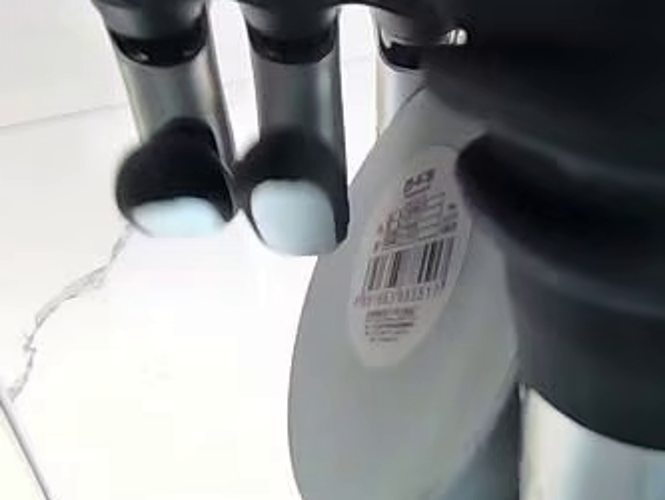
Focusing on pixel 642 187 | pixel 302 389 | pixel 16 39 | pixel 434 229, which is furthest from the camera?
pixel 16 39

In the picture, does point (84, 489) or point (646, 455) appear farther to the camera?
point (84, 489)

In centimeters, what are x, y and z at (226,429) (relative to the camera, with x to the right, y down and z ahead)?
(-11.8, 20.8, 75.4)

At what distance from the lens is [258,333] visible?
2.430ft

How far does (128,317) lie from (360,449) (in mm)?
607

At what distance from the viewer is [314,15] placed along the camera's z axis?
0.087 metres

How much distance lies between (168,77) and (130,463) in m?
0.685

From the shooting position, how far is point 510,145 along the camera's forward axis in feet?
0.178

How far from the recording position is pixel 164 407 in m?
0.717

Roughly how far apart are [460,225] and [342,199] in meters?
0.027

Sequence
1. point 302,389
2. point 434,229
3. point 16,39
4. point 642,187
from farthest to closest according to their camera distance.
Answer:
point 16,39 > point 302,389 > point 434,229 > point 642,187

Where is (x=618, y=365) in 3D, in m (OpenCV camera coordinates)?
(0.029, 0.012, 0.058)

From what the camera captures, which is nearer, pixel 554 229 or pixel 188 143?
pixel 554 229

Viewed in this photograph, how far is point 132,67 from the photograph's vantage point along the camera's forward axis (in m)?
0.112

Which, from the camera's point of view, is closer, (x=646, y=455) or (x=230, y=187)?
(x=646, y=455)

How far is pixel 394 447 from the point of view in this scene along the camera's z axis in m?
0.099

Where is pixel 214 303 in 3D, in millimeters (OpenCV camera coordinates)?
(-126, 57, 711)

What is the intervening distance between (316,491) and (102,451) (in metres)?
0.647

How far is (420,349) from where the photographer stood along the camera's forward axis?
0.323 ft

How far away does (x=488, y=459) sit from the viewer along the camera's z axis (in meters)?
0.083

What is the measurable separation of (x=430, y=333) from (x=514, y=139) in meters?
0.050

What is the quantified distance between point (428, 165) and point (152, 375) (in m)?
0.644

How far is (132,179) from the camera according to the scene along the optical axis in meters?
0.134
